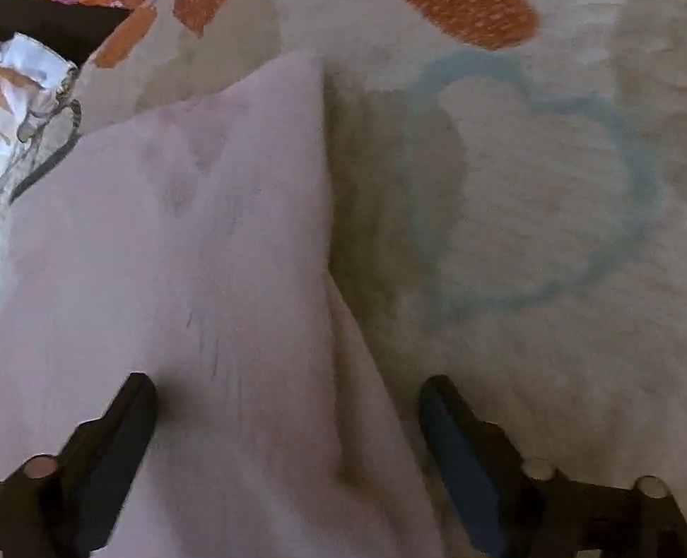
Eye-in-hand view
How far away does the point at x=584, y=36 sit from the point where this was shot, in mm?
Looks like 118 millimeters.
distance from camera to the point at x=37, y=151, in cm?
It's 31.9 centimeters away.
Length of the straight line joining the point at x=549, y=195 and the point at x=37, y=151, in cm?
About 41.0 centimeters apart.
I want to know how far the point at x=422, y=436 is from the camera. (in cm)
Roughly 12.0 centimeters.
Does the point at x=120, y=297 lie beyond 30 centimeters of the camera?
No
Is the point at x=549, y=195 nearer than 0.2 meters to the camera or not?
Yes
